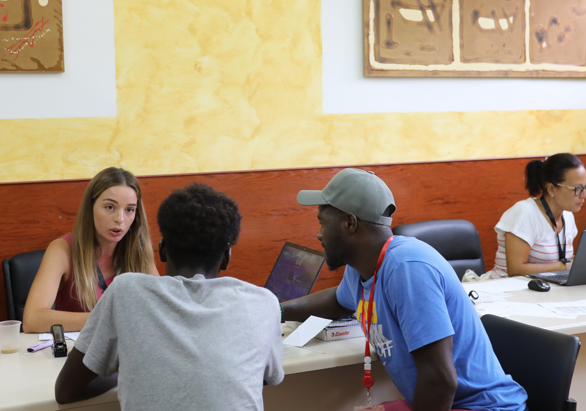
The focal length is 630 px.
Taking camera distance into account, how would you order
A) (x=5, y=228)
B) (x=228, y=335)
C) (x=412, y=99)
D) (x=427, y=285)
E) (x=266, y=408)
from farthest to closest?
(x=412, y=99) → (x=5, y=228) → (x=266, y=408) → (x=427, y=285) → (x=228, y=335)

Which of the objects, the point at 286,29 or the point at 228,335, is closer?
the point at 228,335

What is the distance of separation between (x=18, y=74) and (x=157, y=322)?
203 centimetres

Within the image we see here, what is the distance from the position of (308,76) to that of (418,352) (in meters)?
2.15

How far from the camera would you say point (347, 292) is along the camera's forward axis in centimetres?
200

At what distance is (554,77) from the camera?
13.2 feet

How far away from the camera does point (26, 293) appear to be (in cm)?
262

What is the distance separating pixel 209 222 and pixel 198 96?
1844mm

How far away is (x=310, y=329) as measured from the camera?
1983mm

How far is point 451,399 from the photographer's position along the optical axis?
1.59 metres

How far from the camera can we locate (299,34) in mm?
3407

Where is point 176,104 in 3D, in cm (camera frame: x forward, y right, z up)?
(318, -60, 51)

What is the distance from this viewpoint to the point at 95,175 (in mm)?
2449

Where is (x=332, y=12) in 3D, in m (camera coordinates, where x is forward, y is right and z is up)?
(3.48, 0.22, 1.06)

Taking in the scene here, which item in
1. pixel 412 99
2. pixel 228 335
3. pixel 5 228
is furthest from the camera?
pixel 412 99

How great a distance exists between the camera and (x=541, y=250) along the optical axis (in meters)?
3.15

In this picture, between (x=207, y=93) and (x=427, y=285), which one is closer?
(x=427, y=285)

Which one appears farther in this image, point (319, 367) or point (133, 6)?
point (133, 6)

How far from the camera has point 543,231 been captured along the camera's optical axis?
3.15 meters

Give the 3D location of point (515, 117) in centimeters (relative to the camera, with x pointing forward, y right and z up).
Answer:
(396, 137, 55)

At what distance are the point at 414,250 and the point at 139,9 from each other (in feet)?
6.81

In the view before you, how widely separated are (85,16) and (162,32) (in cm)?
37

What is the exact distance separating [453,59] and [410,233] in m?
1.21
